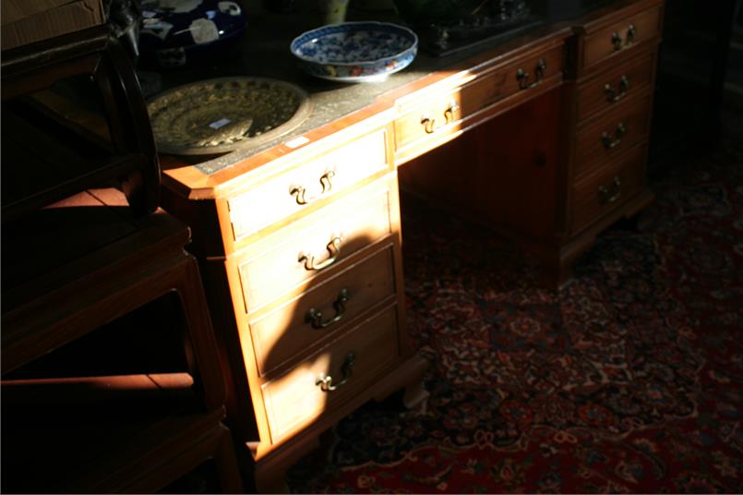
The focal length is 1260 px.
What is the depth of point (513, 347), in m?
3.394
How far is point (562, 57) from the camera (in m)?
3.260
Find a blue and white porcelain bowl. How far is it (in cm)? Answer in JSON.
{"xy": [355, 51], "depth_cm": 300.1}
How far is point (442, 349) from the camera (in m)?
3.394
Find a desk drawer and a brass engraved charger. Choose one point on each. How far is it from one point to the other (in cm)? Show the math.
Desk drawer: at (307, 185), depth ~ 266.0 cm
Brass engraved charger: at (226, 114), depth ~ 277.4 cm
Difference in the image plane ~ 24.7 cm
Depth difference = 277.4 - 266.0 = 11.4 cm
Straight-line distance = sqrt(difference in the image plane**2 + depth difference**2) = sqrt(24.7**2 + 11.4**2) = 27.2 cm
